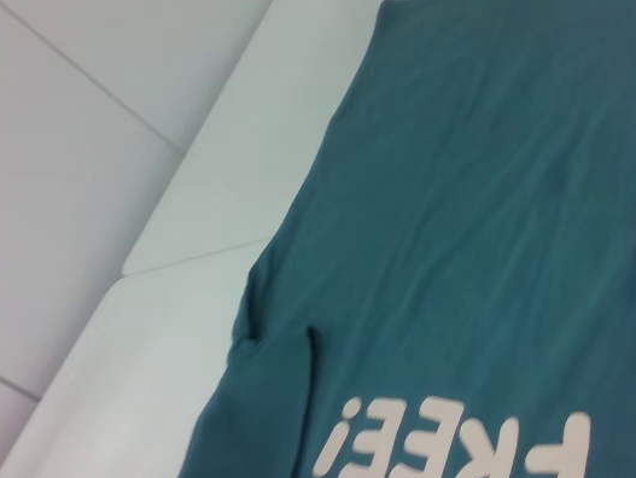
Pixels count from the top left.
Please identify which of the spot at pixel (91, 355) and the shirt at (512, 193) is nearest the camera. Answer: The shirt at (512, 193)
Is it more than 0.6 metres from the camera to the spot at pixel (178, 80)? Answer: Yes
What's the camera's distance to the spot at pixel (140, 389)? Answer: 0.684 metres
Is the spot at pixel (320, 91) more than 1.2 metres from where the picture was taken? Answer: No
